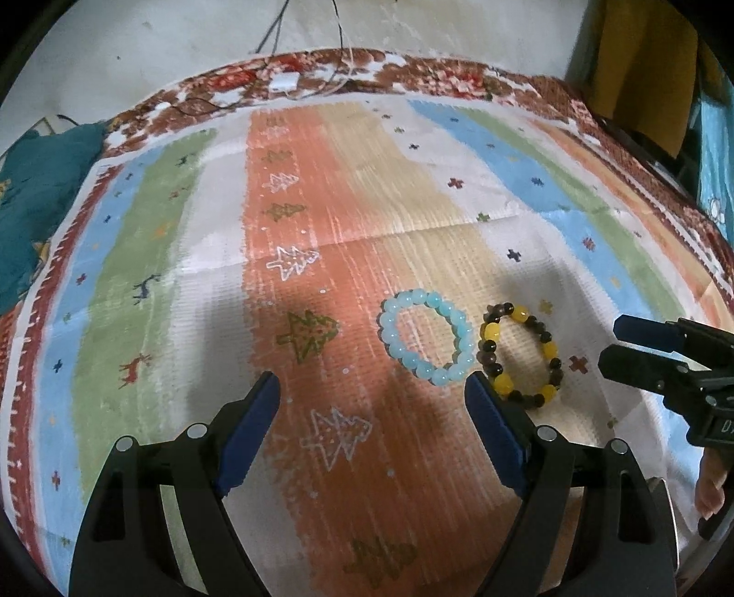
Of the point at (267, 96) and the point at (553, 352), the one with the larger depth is the point at (267, 96).
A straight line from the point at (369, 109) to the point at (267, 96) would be 27.0 cm long.
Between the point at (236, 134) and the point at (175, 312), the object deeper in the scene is the point at (236, 134).
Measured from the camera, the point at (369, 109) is 44.0 cm away.
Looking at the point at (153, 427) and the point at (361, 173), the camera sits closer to the point at (153, 427).
